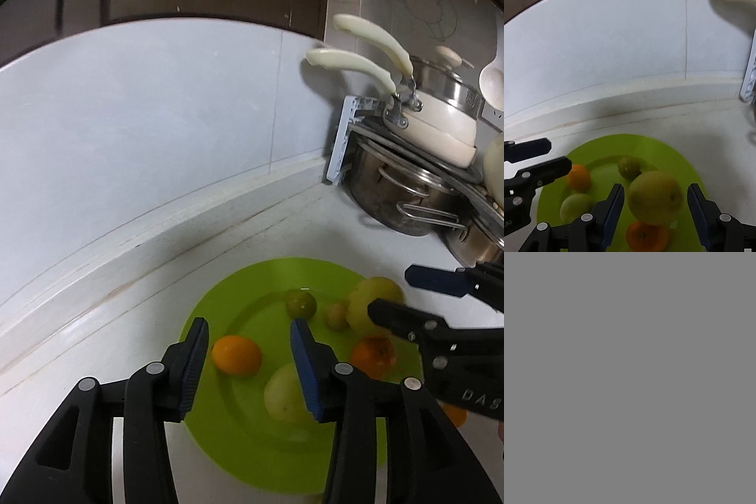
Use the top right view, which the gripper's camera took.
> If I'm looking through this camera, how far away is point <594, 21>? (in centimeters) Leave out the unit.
20.3
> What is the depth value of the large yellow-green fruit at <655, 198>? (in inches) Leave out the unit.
3.5
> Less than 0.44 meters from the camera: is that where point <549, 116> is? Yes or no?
Yes
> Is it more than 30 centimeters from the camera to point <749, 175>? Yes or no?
No
